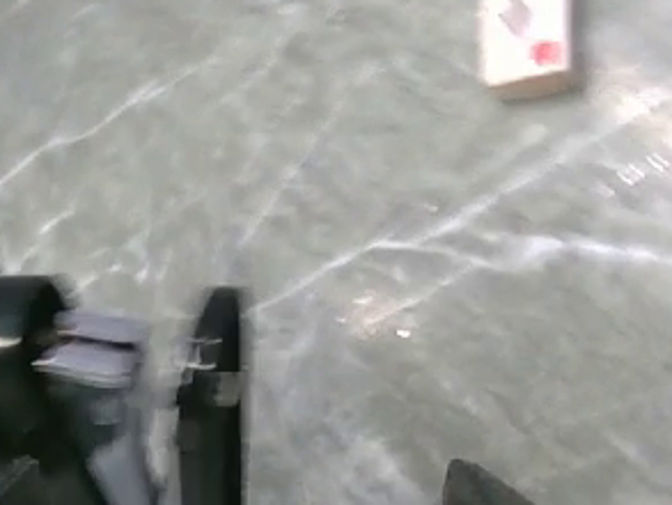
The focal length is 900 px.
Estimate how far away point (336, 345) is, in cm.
37.3
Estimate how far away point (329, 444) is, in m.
0.370
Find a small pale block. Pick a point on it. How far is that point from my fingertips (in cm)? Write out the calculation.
Where the fingertips would meet: pixel (243, 478), depth ≈ 14.9 cm
Small pale block: pixel (526, 44), depth ≈ 32.2 cm
Ahead = object depth − fingertip depth = 32.2 − 14.9 = 17.3 cm
Right of the fingertips ≈ 9.5 cm
Down from the fingertips ≈ -13.4 cm
Distance = √(ahead² + right² + down²) = √(17.3² + 9.5² + (-13.4)²) = 23.9 cm
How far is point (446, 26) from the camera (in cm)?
36.0
